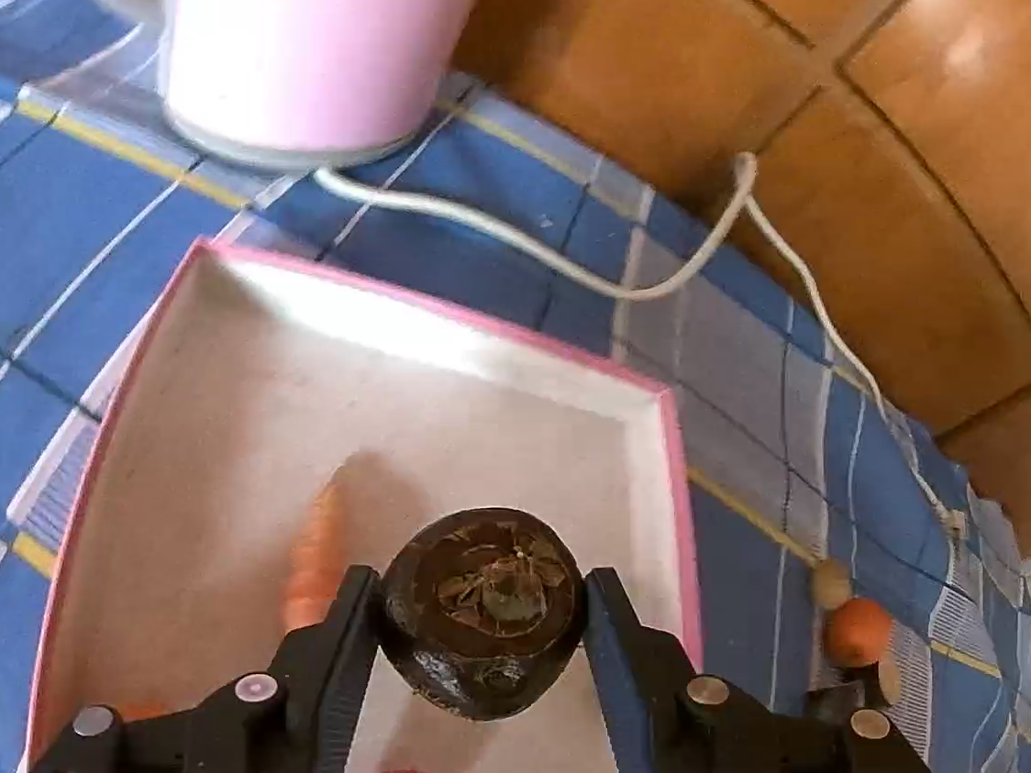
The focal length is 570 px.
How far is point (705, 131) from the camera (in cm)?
31.9
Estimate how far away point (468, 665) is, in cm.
8.9
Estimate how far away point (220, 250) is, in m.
0.158
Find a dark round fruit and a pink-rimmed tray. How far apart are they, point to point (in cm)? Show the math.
Dark round fruit: pixel (484, 610), depth ~ 9.5 cm
Pink-rimmed tray: pixel (448, 335), depth ~ 19.0 cm
Offset in the image plane ~ 6.5 cm
Depth offset = 19.0 - 9.5 = 9.5 cm
Distance = sqrt(offset in the image plane**2 + depth offset**2) = sqrt(6.5**2 + 9.5**2) = 11.5 cm
